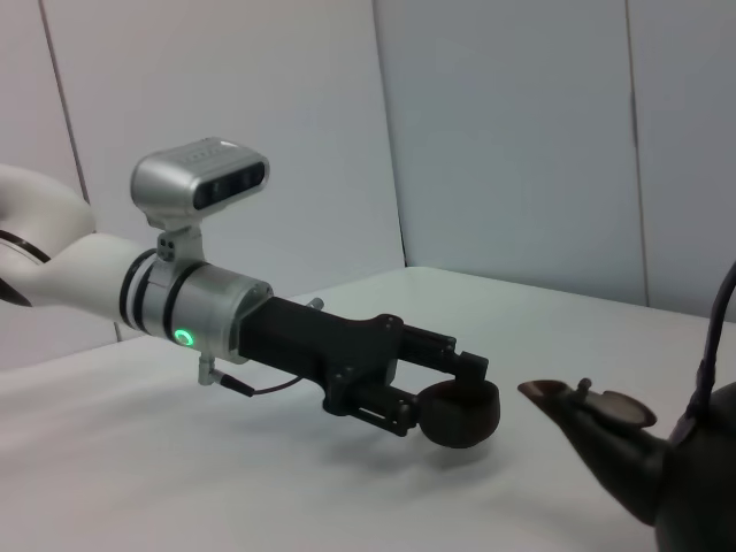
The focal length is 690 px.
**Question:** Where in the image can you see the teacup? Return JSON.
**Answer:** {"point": [459, 415]}

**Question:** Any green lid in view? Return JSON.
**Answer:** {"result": false}

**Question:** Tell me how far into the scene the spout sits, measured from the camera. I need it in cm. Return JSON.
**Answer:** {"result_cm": 27.4}

